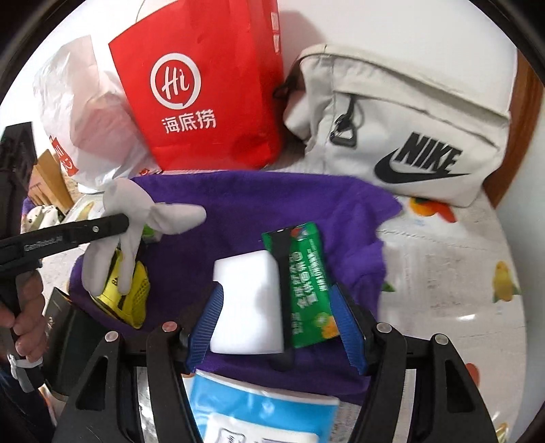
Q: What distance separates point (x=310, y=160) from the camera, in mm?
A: 279 mm.
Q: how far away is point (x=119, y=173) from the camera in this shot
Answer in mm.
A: 294 mm.
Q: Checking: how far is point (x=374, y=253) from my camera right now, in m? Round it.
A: 0.15 m.
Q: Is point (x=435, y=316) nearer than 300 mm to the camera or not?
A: Yes.
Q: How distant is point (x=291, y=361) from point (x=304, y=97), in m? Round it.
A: 0.29 m.
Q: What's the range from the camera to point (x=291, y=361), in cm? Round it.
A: 14 cm.
